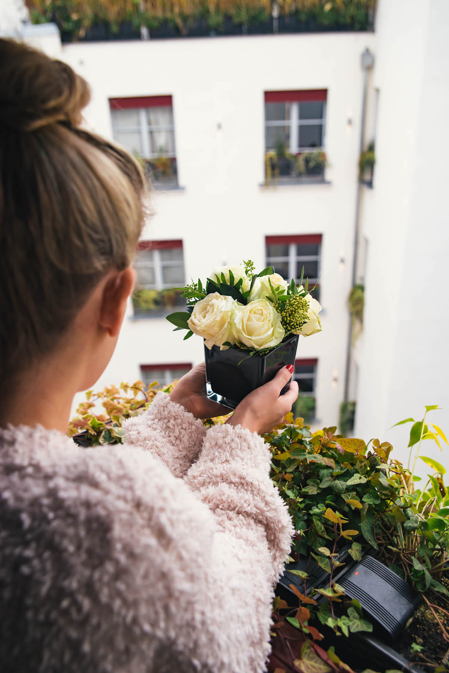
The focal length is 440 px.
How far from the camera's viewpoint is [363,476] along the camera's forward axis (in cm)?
65

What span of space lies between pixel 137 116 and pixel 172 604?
13.9ft

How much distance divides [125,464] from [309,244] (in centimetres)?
414

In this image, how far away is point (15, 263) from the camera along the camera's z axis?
1.31 feet

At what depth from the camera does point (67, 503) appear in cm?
37

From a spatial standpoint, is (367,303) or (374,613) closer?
(374,613)

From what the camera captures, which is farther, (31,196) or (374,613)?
(374,613)

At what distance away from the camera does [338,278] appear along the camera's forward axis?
171 inches

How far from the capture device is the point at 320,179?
159 inches

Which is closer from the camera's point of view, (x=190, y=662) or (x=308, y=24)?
(x=190, y=662)

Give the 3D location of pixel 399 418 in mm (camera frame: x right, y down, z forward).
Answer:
(1336, 626, 3369)

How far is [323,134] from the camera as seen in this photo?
155 inches

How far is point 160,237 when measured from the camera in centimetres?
426

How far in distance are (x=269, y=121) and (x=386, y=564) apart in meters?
3.97

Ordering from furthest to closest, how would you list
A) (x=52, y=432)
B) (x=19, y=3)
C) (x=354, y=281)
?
1. (x=354, y=281)
2. (x=19, y=3)
3. (x=52, y=432)

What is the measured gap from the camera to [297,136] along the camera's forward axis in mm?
3949

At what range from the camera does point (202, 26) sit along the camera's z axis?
3.53 m

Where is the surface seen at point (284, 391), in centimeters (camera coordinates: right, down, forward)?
(10, 9, 71)

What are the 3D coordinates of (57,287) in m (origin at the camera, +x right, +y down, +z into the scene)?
(-0.16, -0.05, 0.42)

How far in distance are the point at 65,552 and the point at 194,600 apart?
0.40 feet

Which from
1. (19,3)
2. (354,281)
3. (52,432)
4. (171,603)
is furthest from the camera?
(354,281)

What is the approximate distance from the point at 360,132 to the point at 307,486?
12.8ft

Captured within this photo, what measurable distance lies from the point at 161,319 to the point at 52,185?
408cm
